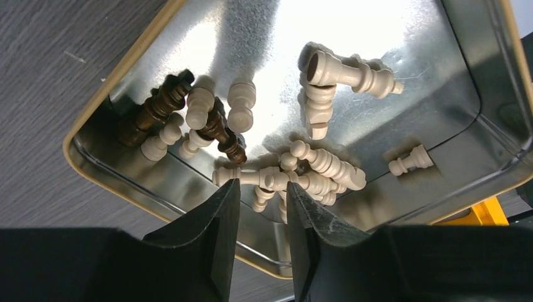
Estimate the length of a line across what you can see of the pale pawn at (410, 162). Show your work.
Physical span ≈ 2.7 cm
Opposite edges: (391, 172), (428, 154)
Apparent span = √((428 - 391)² + (172 - 154)²) = 41 px
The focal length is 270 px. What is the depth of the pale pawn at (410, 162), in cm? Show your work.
Distance from the camera = focal length · physical span / apparent span = 270 · 2.7 / 41 = 17.8 cm
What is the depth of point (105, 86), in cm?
10.5
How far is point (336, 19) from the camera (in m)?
0.141
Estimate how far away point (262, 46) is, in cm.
14.9
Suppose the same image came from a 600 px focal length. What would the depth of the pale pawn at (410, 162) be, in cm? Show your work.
Distance from the camera = focal length · physical span / apparent span = 600 · 2.7 / 41 = 39.5 cm
